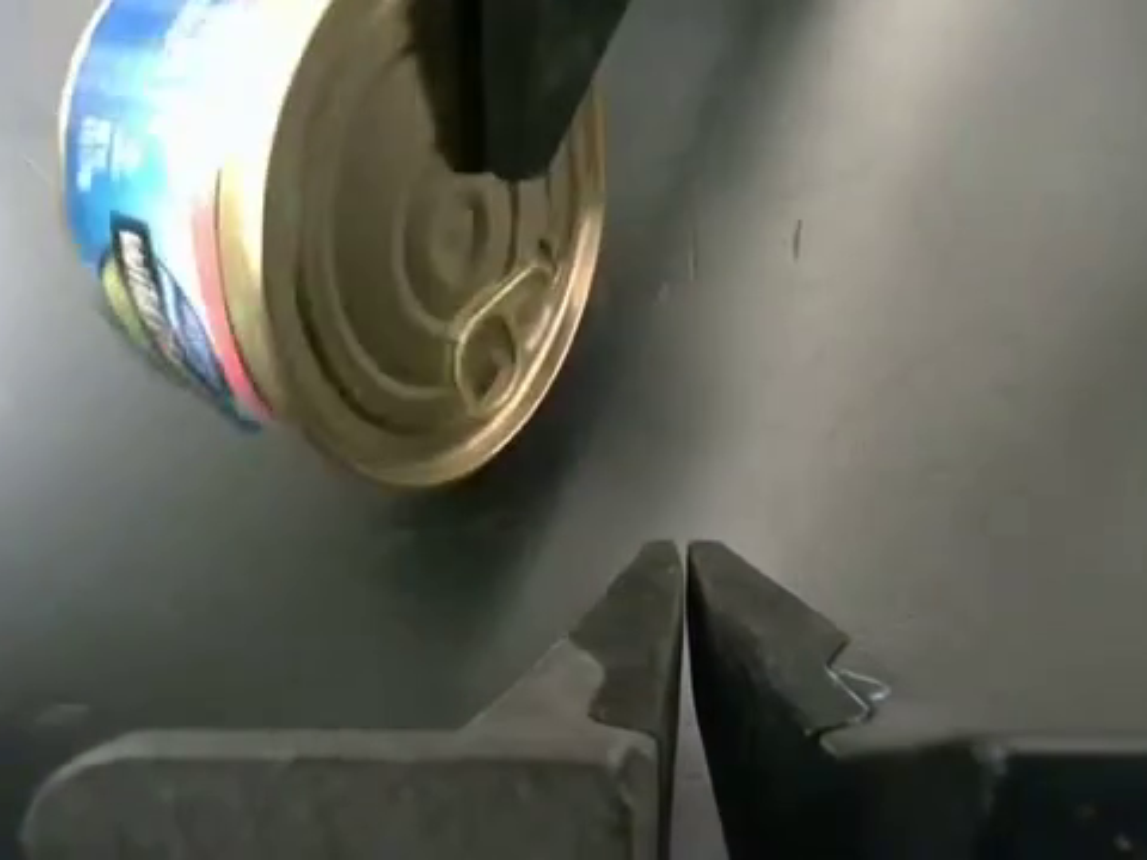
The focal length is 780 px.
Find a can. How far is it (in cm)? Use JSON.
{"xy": [345, 283], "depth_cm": 11.0}
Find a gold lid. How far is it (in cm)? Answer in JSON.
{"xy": [428, 261], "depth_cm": 12.7}
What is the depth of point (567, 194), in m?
0.157
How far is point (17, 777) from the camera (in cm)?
16.9
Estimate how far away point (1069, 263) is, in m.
0.223
